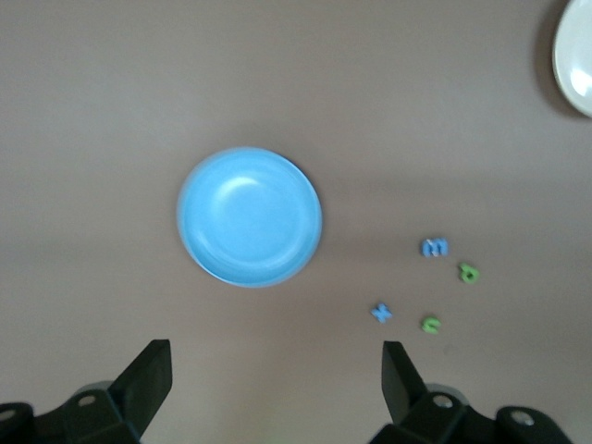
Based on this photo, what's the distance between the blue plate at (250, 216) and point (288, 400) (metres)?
approximately 0.323 m
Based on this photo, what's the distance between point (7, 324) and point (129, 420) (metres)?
approximately 0.591 m
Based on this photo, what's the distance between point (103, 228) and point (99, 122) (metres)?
approximately 0.151 m
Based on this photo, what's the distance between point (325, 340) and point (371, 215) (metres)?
approximately 0.220 m
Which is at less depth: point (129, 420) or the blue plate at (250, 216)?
point (129, 420)
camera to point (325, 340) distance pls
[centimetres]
approximately 58.8 cm
